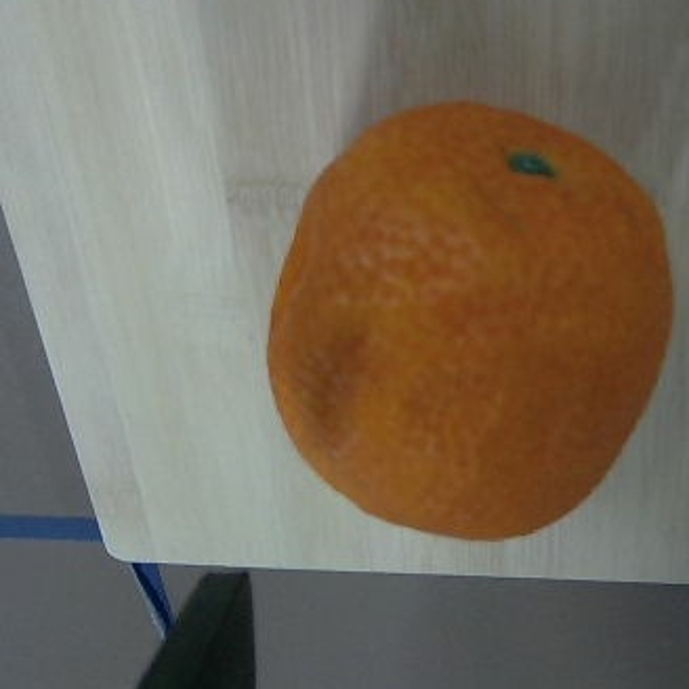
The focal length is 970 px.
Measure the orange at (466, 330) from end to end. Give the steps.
Actual size ~ 8.0 cm
Endpoints: (400, 525), (539, 119)
Size in pixels = sqrt((539 - 400)**2 + (525 - 119)**2) = 429 px
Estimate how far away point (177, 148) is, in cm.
20.5
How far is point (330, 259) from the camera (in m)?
0.168
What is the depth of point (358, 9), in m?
0.186
